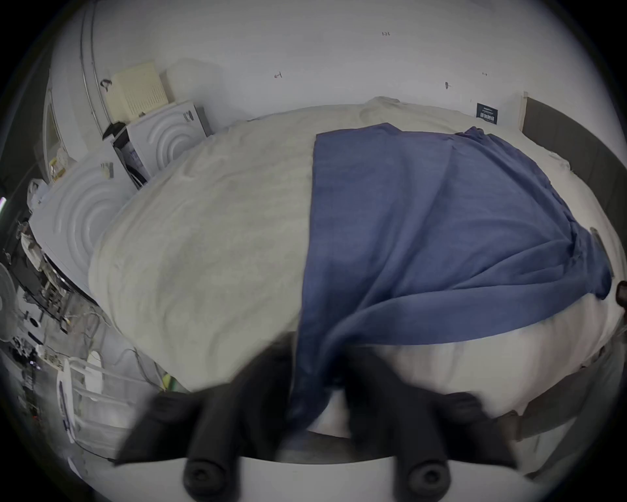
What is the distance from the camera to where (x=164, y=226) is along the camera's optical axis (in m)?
0.262

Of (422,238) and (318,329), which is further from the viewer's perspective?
(422,238)

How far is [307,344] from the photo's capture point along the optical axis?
120 millimetres

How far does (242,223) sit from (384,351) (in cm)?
20.6

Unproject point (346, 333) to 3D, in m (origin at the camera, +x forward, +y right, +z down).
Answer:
(0.115, 0.021, 0.055)

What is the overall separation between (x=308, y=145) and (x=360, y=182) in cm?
18.8

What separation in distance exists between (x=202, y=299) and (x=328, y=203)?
0.176 m

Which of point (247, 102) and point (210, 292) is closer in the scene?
point (210, 292)

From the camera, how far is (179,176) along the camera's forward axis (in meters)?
0.424

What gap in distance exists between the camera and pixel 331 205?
214mm

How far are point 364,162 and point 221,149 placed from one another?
19.16 inches

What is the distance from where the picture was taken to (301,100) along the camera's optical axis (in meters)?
0.872

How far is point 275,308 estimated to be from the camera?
149 millimetres

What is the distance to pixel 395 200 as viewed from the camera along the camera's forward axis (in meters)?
0.202

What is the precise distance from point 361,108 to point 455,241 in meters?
0.713

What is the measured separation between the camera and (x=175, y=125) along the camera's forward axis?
0.737m

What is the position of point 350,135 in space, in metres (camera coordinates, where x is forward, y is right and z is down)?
(0.346, 0.079, -0.249)

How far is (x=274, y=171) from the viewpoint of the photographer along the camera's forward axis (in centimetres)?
29.7

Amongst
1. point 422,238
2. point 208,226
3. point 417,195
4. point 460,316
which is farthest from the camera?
point 208,226

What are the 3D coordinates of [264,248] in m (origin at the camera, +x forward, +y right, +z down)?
(0.190, -0.052, -0.003)

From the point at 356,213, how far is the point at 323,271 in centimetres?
8.0

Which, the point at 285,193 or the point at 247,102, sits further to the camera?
the point at 247,102

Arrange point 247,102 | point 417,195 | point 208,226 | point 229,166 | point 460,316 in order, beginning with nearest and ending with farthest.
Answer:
1. point 460,316
2. point 417,195
3. point 208,226
4. point 229,166
5. point 247,102
